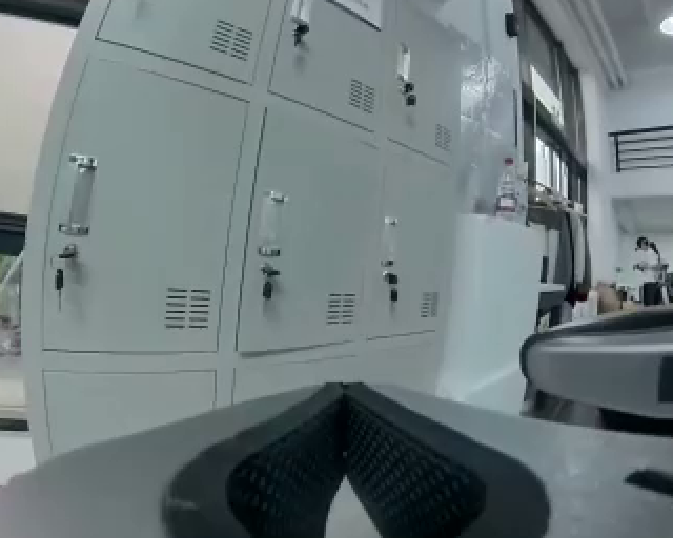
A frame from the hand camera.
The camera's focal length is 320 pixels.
Prompt: In terms of distance from the camera, by what margin does the point at x=335, y=286 exceed the point at x=152, y=316?
Response: Approximately 0.190 m.

Prompt: What's the z-distance of the point at x=539, y=127 from the camera?
Response: Approximately 3.150 m.

Prompt: Is the point at x=449, y=284 less than 0.58 m out from the lens? Return a boolean.
Response: False

Prompt: distance from camera to the point at x=415, y=34?
Response: Approximately 0.696 m.

Prompt: What is the depth value of the point at x=524, y=91?
Response: Approximately 2.792 m.

Prompt: Checking: how far is the point at x=539, y=127 from the point at x=335, y=286?
Response: Approximately 3.872 m.

Prompt: how far away is the point at x=312, y=217 from the camera in this shot
Response: Approximately 0.574 m.

Prompt: Judging from the image, how far is the point at x=312, y=217 from the point at x=524, y=91?
Response: Approximately 3.518 m.

